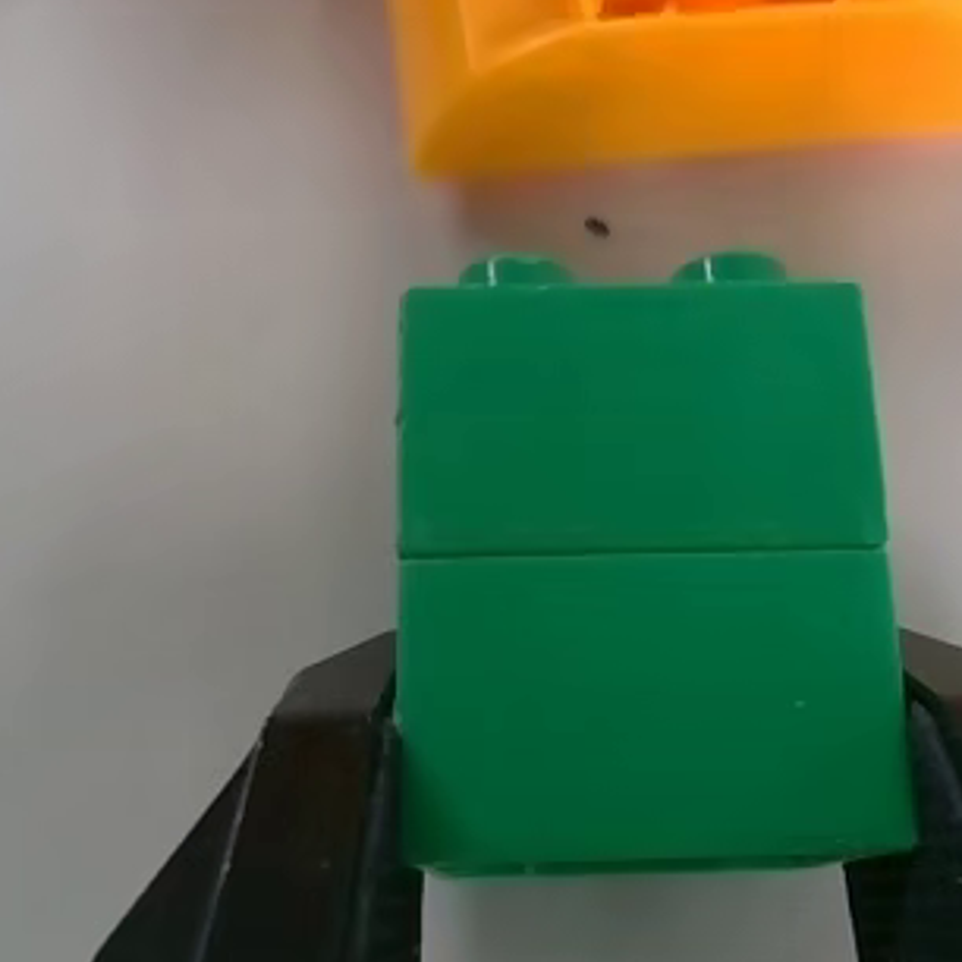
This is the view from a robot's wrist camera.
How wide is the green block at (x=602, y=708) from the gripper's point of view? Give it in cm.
approx. 2.0cm
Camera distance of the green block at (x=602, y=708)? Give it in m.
approx. 0.078m
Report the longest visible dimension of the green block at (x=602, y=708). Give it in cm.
approx. 3.1cm
